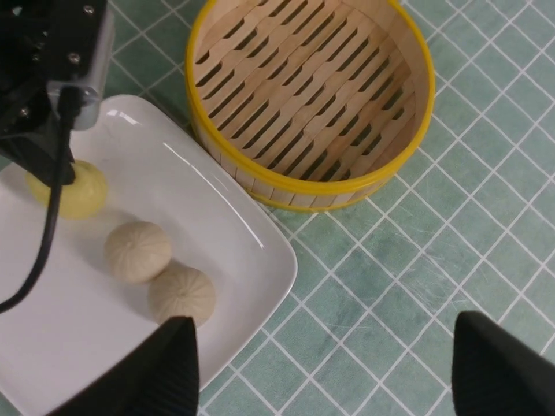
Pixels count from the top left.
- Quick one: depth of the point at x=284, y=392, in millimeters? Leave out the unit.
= 442
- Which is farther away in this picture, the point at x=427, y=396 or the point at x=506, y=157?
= point at x=506, y=157
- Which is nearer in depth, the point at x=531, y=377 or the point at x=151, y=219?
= point at x=531, y=377
